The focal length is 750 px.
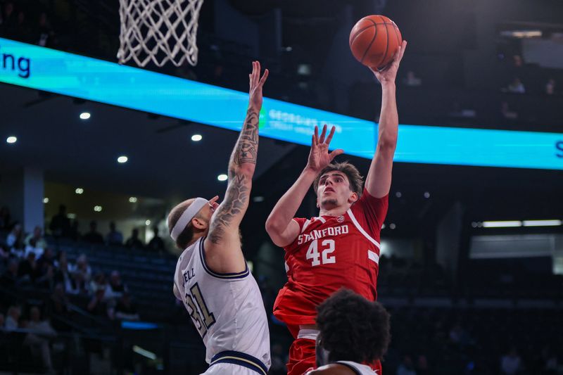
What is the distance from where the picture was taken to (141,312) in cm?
1424

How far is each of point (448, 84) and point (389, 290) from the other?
239 inches

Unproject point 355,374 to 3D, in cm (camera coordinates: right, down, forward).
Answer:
(29, 73, 294)

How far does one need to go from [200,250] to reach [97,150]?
14255mm

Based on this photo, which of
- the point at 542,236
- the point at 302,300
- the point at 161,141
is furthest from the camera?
the point at 542,236

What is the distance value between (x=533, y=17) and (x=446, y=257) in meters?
7.90

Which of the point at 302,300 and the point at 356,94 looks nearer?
the point at 302,300

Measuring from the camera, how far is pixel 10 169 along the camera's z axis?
723 inches

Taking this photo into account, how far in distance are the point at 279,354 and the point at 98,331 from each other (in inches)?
134

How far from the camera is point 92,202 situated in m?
25.2

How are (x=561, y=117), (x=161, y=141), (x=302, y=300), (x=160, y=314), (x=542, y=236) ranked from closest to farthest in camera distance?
1. (x=302, y=300)
2. (x=160, y=314)
3. (x=161, y=141)
4. (x=561, y=117)
5. (x=542, y=236)

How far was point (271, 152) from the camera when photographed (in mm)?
17797

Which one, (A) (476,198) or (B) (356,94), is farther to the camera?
(A) (476,198)

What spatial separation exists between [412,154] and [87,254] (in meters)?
7.89

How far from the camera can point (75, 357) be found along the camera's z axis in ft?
32.1

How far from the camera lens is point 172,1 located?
47.8 feet

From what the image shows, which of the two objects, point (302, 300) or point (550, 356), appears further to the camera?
point (550, 356)

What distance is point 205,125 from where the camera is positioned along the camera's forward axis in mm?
15180

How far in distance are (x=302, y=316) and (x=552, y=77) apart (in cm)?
1929

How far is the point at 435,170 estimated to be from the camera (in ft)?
59.6

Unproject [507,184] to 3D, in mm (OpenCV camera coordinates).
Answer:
(5841, -73, 19500)

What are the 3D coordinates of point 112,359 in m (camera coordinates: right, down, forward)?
(-2.27, 2.30, 10.08)

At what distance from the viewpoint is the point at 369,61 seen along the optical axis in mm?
4773
